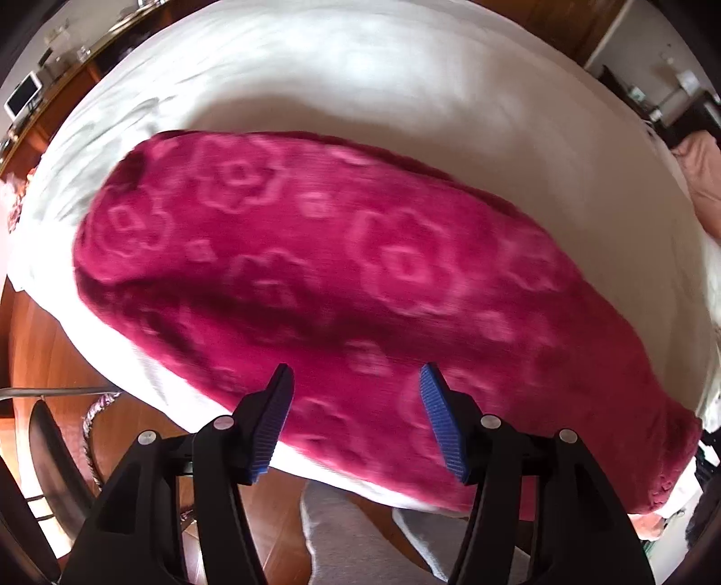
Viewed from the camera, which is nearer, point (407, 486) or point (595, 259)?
point (407, 486)

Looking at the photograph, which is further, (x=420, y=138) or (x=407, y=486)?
(x=420, y=138)

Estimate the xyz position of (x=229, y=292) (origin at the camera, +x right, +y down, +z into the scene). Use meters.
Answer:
(-0.103, -0.005, 0.204)

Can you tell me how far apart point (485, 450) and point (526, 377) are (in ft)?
0.507

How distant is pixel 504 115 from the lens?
261 millimetres

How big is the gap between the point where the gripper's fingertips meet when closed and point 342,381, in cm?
5.7

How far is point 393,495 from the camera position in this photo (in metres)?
0.196

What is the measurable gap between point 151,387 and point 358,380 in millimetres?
231

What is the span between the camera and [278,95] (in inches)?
10.20

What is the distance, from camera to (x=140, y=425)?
75.8 cm

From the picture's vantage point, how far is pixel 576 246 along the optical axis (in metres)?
0.243

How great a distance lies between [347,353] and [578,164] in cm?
38.5

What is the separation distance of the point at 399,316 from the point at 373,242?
2.26 inches

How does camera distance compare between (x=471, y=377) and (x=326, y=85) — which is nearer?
(x=471, y=377)

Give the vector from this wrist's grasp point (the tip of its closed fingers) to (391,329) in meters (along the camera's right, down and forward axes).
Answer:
(0.024, -0.013, 0.069)

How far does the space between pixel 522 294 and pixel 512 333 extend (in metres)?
0.032

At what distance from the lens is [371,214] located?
0.198m

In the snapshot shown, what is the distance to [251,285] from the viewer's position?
0.207m

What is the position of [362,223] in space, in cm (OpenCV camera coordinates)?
(0.2, -5.6, 20.0)

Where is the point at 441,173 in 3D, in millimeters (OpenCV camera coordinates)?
(78, -118, 234)

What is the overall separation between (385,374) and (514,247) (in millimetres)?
139

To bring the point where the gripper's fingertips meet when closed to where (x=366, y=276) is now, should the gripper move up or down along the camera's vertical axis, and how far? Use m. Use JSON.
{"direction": "up", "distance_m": 0.051}

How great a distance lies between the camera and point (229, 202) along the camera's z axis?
0.211 m

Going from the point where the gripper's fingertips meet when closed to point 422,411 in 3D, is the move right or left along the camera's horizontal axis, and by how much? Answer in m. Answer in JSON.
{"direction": "right", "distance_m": 0.045}

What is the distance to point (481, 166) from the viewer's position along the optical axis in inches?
9.67
